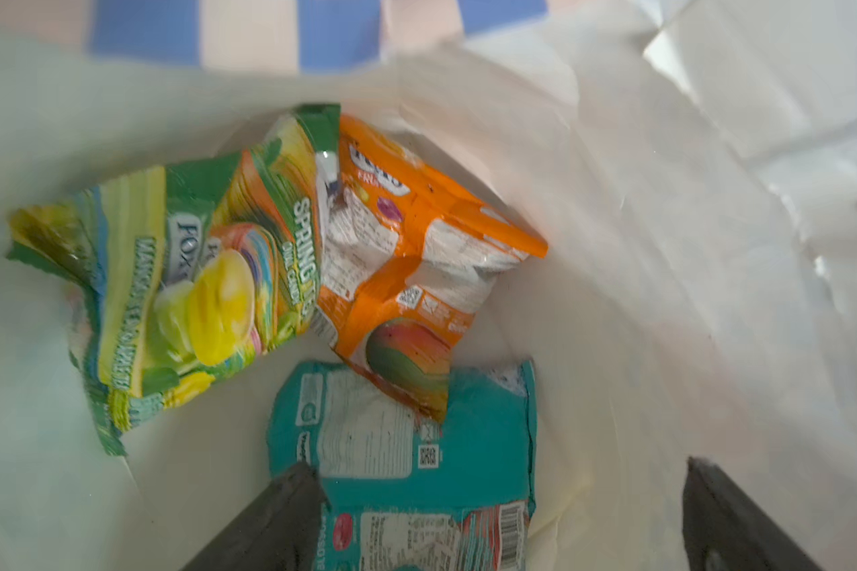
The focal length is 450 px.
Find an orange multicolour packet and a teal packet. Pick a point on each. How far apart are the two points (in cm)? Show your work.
Orange multicolour packet: pixel (419, 248), depth ≈ 25.6 cm
Teal packet: pixel (429, 489), depth ≈ 26.2 cm
Offset in the image plane ≈ 13.2 cm
Depth offset = 26.2 − 25.6 = 0.6 cm
Distance = √(offset in the image plane² + depth offset²) = √(13.2² + 0.6²) = 13.2 cm
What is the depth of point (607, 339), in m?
0.228
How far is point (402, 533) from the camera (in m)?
0.258
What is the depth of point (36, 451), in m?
0.172
